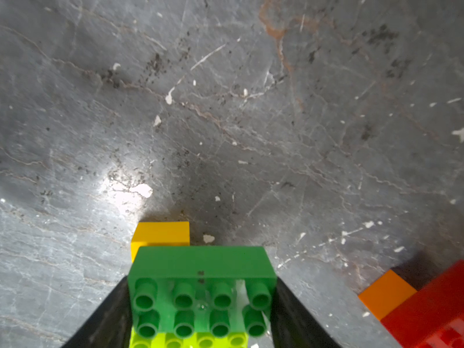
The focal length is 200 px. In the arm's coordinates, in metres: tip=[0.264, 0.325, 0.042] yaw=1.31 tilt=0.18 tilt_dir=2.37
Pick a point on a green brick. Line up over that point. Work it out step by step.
Green brick: pixel (201, 264)
Spot straight below the gripper: (205, 285)
Gap right in the image ~ -0.001 m
Gap up in the image ~ 0.008 m
Image right, in the arm's axes = (cos(yaw), sin(yaw)) = (cos(1.31), sin(1.31)) = (0.258, 0.966)
Image up, in the arm's axes = (-sin(yaw), cos(yaw)) = (-0.966, 0.258)
Move = gap right * image right + gap up * image up = -0.001 * (0.258, 0.966) + 0.008 * (-0.966, 0.258) = (-0.008, 0.001) m
New position = tip + move = (0.264, 0.325) + (-0.008, 0.001) = (0.256, 0.326) m
Length of the move = sqrt((-0.008)**2 + 0.001**2) = 0.008 m
Lined up to begin with (within 0.02 m)? 0.008 < 0.02, so yes
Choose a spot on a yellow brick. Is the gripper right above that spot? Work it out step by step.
Yellow brick: pixel (161, 233)
Spot straight below the gripper: (205, 285)
Gap right in the image ~ -0.024 m
Gap up in the image ~ 0.011 m
Image right, in the arm's axes = (cos(yaw), sin(yaw)) = (cos(1.31), sin(1.31)) = (0.258, 0.966)
Image up, in the arm's axes = (-sin(yaw), cos(yaw)) = (-0.966, 0.258)
Move = gap right * image right + gap up * image up = -0.024 * (0.258, 0.966) + 0.011 * (-0.966, 0.258) = (-0.017, -0.020) m
New position = tip + move = (0.264, 0.325) + (-0.017, -0.020) = (0.247, 0.305) m
Length of the move = sqrt((-0.017)**2 + (-0.020)**2) = 0.026 m
Lined up (within 0.02 m)? 0.026 >= 0.02, so no
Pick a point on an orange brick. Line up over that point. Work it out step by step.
Orange brick: pixel (386, 293)
Spot straight below the gripper: (205, 285)
Gap right in the image ~ 0.138 m
Gap up in the image ~ -0.045 m
Image right, in the arm's axes = (cos(yaw), sin(yaw)) = (cos(1.31), sin(1.31)) = (0.258, 0.966)
Image up, in the arm's axes = (-sin(yaw), cos(yaw)) = (-0.966, 0.258)
Move = gap right * image right + gap up * image up = 0.138 * (0.258, 0.966) + (-0.045) * (-0.966, 0.258) = (0.079, 0.122) m
New position = tip + move = (0.264, 0.325) + (0.079, 0.122) = (0.343, 0.447) m
Length of the move = sqrt(0.079**2 + 0.122**2) = 0.145 m
Lined up to begin with (within 0.02 m)? 0.145 >= 0.02, so no
